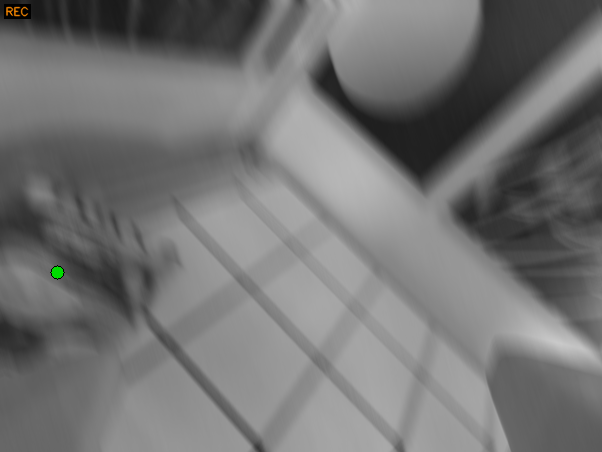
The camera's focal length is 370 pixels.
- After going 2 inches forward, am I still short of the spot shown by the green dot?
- yep
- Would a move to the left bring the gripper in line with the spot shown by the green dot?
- yep
